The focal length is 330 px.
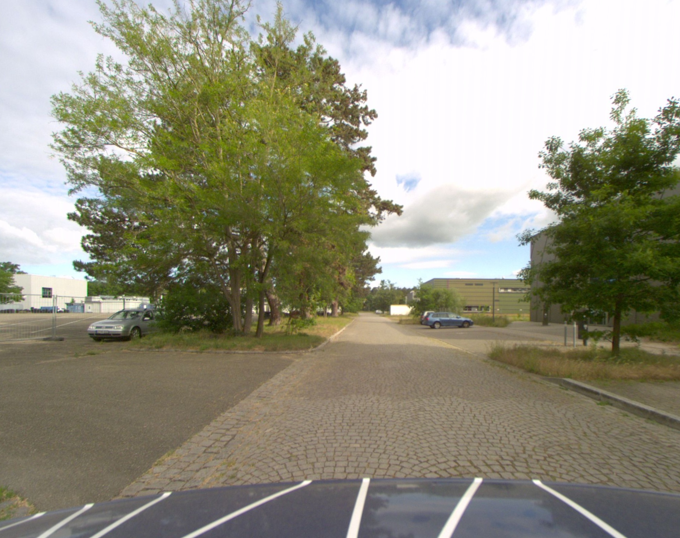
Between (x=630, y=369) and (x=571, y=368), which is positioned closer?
(x=571, y=368)

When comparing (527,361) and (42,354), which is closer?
(527,361)

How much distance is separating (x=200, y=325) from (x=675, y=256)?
1610 centimetres

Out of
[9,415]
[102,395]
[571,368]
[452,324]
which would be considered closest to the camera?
[9,415]

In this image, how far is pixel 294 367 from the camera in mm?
9894

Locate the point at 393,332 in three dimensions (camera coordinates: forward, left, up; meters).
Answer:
(22.95, -3.84, -4.57)

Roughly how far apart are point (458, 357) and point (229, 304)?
10372 mm

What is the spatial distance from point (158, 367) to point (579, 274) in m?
12.4

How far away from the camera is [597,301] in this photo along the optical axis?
828 cm

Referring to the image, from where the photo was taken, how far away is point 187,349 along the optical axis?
39.6 feet

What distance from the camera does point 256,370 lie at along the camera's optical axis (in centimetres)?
900

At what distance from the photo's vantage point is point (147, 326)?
16.1 meters

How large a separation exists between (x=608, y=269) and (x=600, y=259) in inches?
22.3

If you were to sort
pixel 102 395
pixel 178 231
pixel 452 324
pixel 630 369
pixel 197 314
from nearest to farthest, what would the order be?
pixel 102 395, pixel 630 369, pixel 178 231, pixel 197 314, pixel 452 324

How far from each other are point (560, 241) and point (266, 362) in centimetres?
924

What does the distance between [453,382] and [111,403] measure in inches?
263

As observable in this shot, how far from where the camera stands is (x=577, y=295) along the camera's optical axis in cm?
913

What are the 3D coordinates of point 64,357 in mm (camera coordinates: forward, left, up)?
(11530, 9080, -3007)

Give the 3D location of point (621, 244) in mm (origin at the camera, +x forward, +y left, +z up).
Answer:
(7847, -7033, 597)

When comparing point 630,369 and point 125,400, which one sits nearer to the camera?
point 125,400

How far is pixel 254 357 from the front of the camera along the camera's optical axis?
1148cm

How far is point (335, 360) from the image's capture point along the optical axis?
35.9 feet

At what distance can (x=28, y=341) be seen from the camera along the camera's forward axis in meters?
16.3
